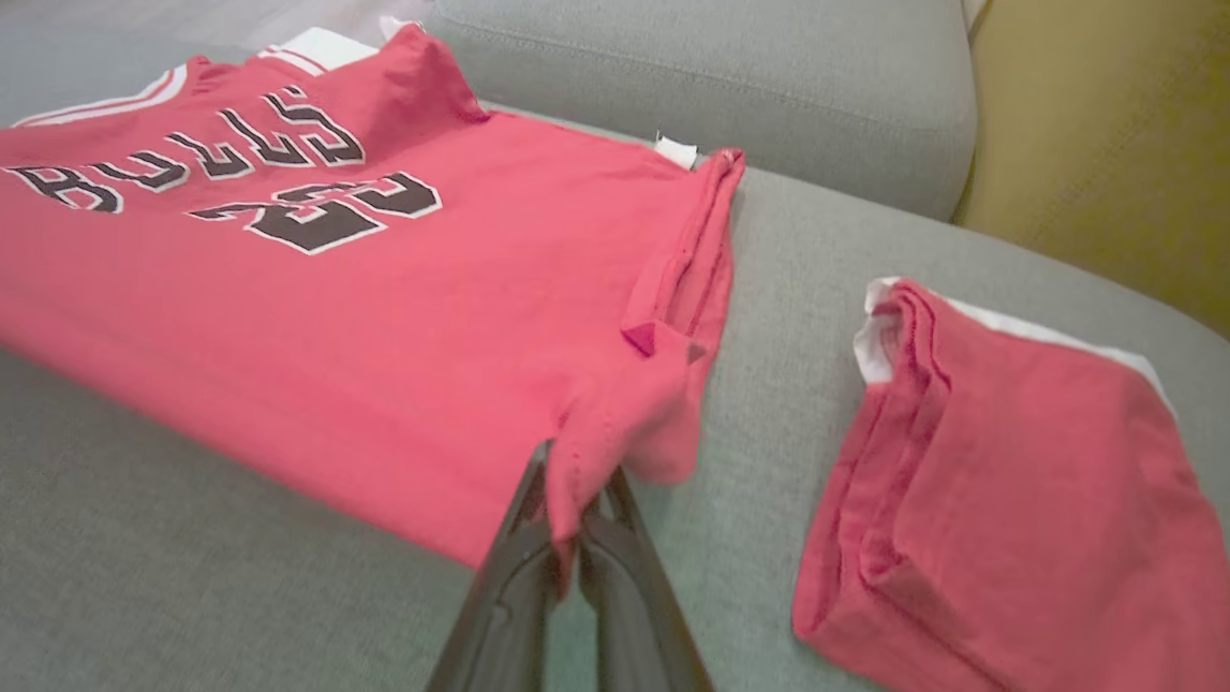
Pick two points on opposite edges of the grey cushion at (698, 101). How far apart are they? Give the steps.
Physical span ≈ 44.4 cm
Endpoints: (500, 101), (974, 101)
Span in the image = 974 - 500 = 474 px
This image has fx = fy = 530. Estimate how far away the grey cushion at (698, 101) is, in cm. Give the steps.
Distance = focal length * physical span / span in the image = 530 * 44.4 / 474 = 49.6 cm
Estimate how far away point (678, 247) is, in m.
0.25
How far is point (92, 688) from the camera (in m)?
0.17
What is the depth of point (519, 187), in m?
0.28
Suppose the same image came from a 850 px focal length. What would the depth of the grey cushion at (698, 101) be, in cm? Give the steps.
Distance = focal length * physical span / span in the image = 850 * 44.4 / 474 = 79.6 cm
